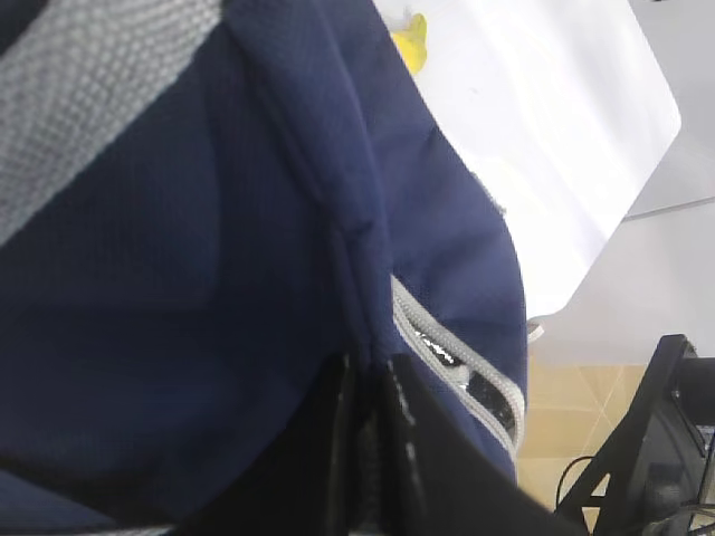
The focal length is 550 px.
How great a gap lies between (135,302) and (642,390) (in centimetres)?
57.1

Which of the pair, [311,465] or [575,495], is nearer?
[311,465]

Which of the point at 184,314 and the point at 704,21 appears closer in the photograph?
the point at 184,314

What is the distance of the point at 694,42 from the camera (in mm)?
726

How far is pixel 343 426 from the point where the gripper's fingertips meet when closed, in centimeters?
3.4

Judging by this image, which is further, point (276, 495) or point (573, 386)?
point (573, 386)

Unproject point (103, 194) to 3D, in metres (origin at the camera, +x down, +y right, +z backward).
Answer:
(-0.013, -0.058, -0.126)

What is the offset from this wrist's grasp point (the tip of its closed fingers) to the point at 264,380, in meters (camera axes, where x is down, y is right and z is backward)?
(0.000, -0.025, -0.015)

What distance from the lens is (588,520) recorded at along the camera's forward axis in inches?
21.99

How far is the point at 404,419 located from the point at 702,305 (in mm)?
1196

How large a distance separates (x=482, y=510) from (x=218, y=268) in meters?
0.090

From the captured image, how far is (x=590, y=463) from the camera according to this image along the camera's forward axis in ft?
1.878

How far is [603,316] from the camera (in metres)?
1.261

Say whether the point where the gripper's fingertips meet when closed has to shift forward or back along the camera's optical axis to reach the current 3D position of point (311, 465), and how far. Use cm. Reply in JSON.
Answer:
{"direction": "back", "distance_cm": 4.5}

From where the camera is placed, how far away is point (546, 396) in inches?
60.69

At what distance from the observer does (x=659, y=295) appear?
1128 mm

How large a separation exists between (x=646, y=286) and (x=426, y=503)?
1217mm

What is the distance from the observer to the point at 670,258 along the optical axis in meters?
1.060

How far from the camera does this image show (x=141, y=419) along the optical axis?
0.439ft

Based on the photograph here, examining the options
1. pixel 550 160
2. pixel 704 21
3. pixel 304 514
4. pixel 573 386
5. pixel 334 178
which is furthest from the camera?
pixel 573 386

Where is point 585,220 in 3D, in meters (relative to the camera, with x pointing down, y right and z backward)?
(-0.028, 0.215, -0.521)

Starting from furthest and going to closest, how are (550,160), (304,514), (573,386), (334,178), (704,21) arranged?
(573,386) > (704,21) > (550,160) > (334,178) > (304,514)

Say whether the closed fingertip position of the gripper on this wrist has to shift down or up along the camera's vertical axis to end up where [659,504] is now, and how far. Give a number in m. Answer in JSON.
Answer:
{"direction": "down", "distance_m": 0.217}

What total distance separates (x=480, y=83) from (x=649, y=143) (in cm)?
28.3

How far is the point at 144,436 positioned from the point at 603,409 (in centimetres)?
179.8

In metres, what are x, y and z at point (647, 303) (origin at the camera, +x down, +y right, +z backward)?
(0.111, 0.605, -1.159)

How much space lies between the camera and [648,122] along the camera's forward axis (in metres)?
0.634
